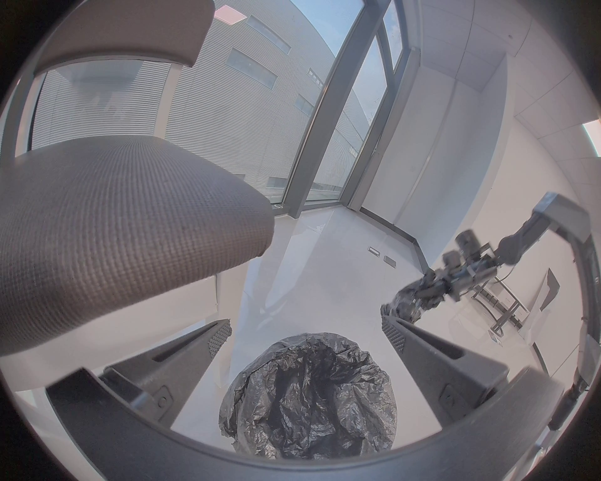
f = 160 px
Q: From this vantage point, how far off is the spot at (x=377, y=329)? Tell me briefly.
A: Its depth is about 24.1 inches.
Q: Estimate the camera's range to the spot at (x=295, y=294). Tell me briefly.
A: The spot at (x=295, y=294) sits about 25.3 inches away.
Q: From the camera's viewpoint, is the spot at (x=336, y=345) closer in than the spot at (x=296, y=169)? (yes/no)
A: Yes
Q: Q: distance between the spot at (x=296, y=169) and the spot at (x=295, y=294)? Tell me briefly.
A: My estimate is 35.4 inches.
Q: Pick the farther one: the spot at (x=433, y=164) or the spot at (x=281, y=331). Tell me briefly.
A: The spot at (x=433, y=164) is more distant.
